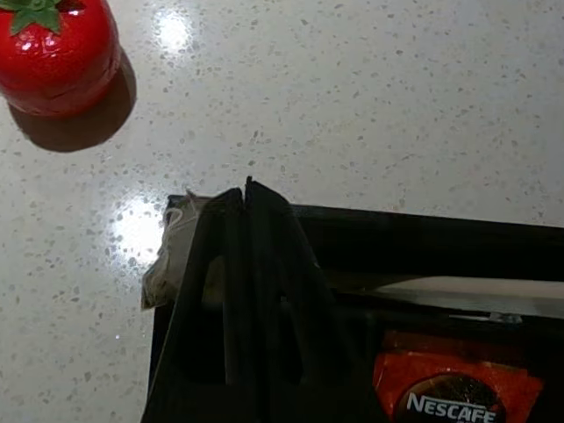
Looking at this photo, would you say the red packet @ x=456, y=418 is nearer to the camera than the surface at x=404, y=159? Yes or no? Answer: Yes.
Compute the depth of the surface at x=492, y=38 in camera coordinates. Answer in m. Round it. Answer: Around 0.36 meters.
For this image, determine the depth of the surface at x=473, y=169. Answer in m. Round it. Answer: Around 0.33 meters.
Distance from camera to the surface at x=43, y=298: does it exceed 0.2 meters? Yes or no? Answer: Yes.
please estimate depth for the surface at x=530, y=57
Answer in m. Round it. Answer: Around 0.36 meters.
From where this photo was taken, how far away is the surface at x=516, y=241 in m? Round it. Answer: Around 0.23 meters.
